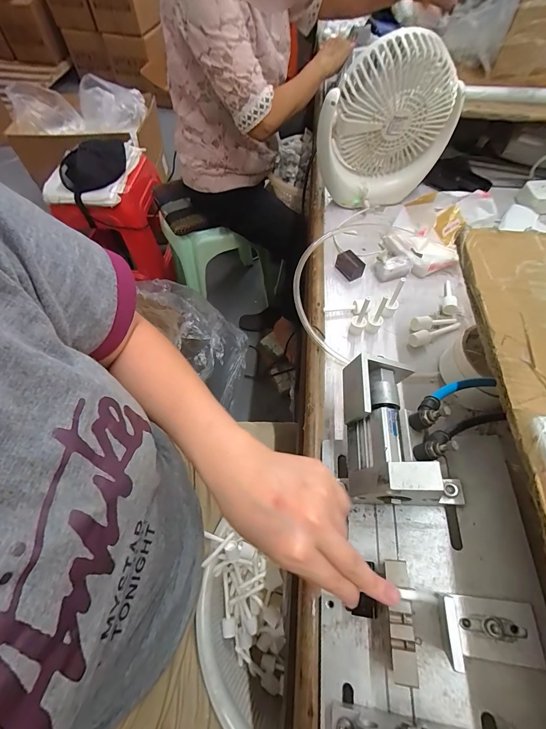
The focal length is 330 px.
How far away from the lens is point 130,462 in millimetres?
228

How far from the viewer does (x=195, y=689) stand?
1.238 ft

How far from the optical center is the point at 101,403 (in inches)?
8.60

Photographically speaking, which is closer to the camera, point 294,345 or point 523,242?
point 523,242

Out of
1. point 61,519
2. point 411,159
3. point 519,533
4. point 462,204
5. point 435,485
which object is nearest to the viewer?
point 61,519

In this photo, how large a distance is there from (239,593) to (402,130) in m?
0.70

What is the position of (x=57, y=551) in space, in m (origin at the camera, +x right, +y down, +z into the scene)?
(-0.114, 0.098, 0.172)

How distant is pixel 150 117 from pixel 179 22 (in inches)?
36.90

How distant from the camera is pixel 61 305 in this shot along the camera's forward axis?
0.23m

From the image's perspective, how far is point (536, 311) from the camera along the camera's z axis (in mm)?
273

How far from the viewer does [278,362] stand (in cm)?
118.5

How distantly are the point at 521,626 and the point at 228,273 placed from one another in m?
1.51

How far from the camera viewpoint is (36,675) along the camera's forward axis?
0.16 meters

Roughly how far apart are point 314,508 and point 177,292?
2.544 ft

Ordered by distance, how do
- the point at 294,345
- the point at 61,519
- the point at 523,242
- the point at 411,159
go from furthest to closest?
the point at 294,345
the point at 411,159
the point at 523,242
the point at 61,519

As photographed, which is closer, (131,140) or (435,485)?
(435,485)

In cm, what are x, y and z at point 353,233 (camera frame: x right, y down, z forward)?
(13.2, -21.5, 53.6)

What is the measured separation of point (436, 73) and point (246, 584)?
74.7 centimetres

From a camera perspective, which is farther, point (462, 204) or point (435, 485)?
point (462, 204)

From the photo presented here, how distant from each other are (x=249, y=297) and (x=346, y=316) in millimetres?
1023

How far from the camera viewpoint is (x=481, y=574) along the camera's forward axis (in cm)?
25.0

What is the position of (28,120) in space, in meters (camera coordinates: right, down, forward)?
(-0.909, -0.907, 1.215)

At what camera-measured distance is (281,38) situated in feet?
2.37
